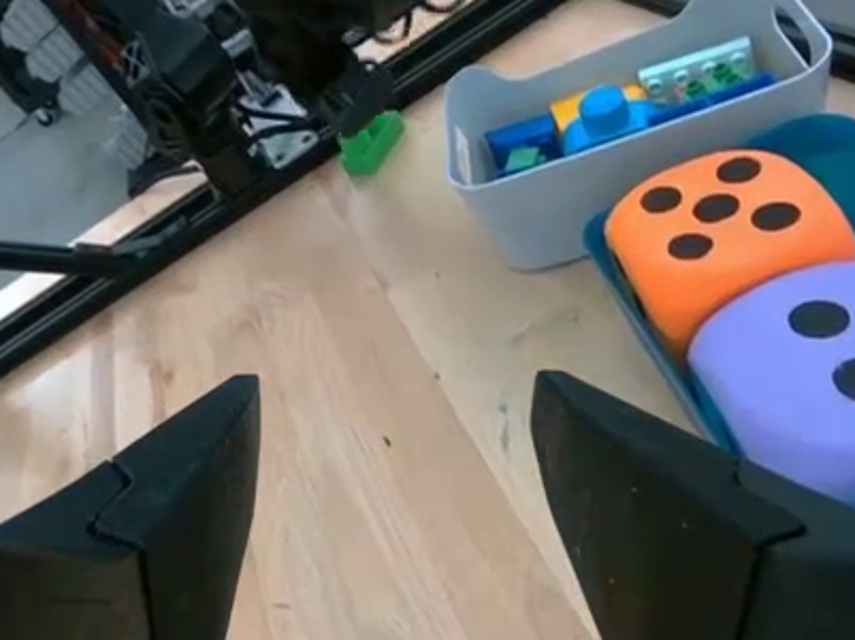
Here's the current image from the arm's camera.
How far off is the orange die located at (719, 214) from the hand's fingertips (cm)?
The gap between the jaw tips and the orange die located at (719, 214) is about 23.7 cm.
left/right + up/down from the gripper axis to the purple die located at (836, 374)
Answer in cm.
To center the purple die located at (836, 374) on the tool axis, the gripper moves 15.5 cm to the right and 5.0 cm down.
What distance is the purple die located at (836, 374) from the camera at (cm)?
The estimated depth of the purple die located at (836, 374) from the camera is 22.0 cm.
